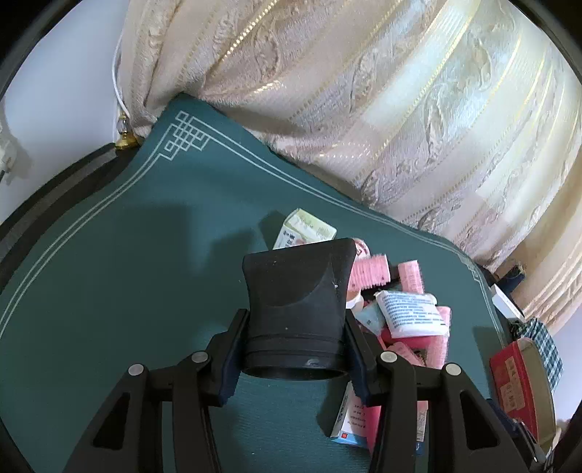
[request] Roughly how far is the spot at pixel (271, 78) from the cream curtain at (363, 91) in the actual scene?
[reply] 5.4 inches
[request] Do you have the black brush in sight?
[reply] no
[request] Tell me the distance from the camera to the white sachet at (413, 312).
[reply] 7.3 inches
